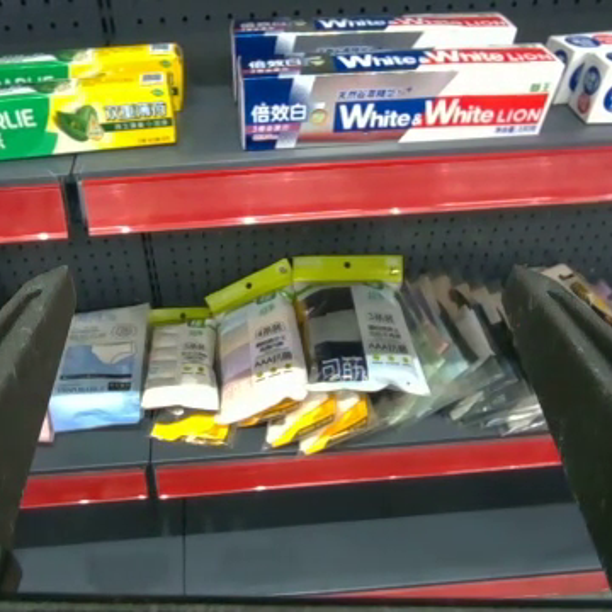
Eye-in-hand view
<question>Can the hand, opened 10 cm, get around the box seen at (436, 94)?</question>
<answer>Yes</answer>
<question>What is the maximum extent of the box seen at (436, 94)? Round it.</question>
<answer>22 cm</answer>
